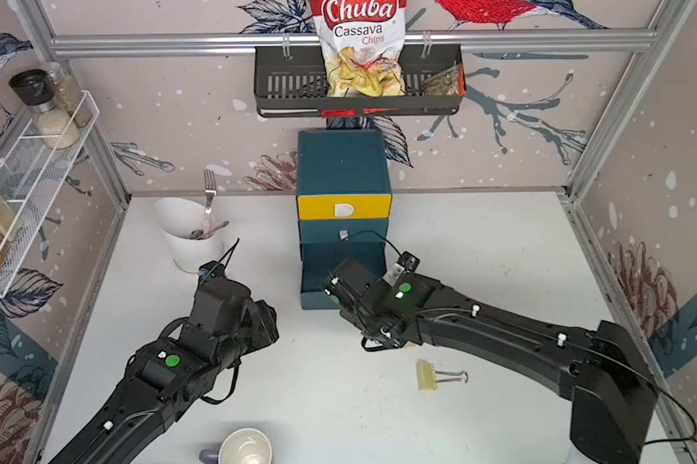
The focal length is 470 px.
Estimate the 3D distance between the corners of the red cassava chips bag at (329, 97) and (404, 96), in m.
0.142
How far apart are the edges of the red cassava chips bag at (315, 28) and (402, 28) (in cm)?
15.5
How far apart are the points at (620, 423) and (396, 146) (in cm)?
85.6
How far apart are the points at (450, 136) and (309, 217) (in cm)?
46.0
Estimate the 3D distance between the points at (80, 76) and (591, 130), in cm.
117.4
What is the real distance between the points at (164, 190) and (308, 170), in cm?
49.0
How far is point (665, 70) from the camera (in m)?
0.955
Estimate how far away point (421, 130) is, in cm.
116.0
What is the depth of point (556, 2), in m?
0.924
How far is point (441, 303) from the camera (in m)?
0.576
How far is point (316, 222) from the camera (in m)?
0.988
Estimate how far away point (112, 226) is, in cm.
123.2
